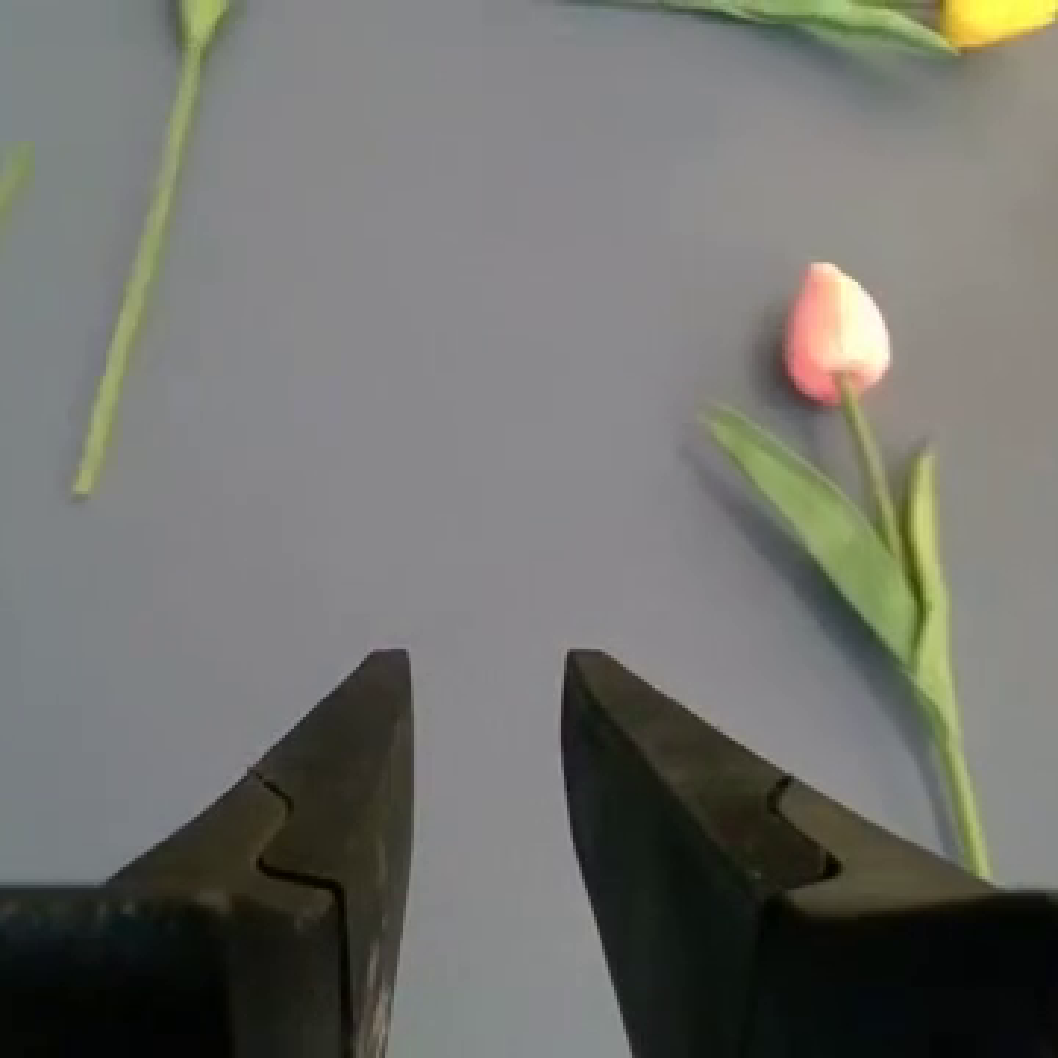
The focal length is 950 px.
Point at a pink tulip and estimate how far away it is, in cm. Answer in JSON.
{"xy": [836, 327], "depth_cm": 29.3}
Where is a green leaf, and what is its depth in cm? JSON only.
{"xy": [815, 509], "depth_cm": 27.0}
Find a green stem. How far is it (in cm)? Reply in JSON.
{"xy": [148, 251], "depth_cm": 31.8}
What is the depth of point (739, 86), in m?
0.384
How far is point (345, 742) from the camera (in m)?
0.079
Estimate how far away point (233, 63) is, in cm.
36.8
